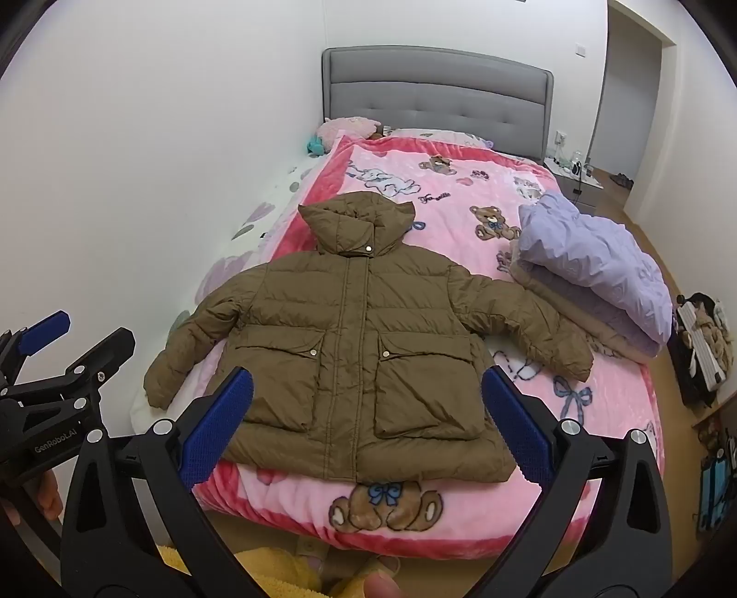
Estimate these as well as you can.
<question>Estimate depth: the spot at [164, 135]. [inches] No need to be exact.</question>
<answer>Somewhere near 21 inches.</answer>
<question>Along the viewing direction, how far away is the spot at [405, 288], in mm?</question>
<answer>I'd estimate 635 millimeters.</answer>
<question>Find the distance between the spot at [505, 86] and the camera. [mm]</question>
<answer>Maybe 1298 millimeters.</answer>
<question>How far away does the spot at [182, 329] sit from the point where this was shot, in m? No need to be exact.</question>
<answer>Depth: 0.56 meters.</answer>
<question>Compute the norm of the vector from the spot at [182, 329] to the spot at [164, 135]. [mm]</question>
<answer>Somewhere around 521 millimeters.</answer>
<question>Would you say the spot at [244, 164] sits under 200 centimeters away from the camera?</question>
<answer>Yes</answer>
